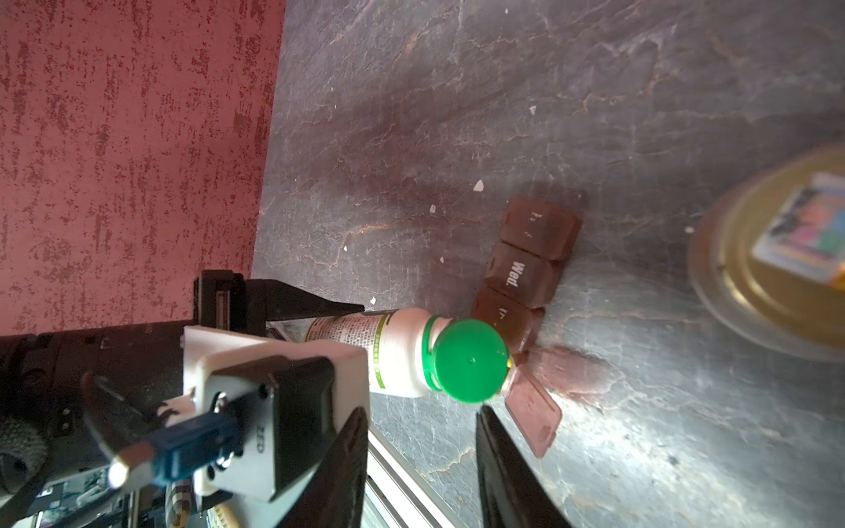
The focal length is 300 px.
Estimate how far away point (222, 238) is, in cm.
61.4
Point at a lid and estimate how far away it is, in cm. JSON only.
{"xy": [468, 350], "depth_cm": 15.2}
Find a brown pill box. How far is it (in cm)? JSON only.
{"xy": [541, 228], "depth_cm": 17.1}
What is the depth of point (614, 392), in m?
0.161
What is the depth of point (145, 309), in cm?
55.4
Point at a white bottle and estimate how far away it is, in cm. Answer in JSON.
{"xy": [429, 353], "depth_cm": 16.2}
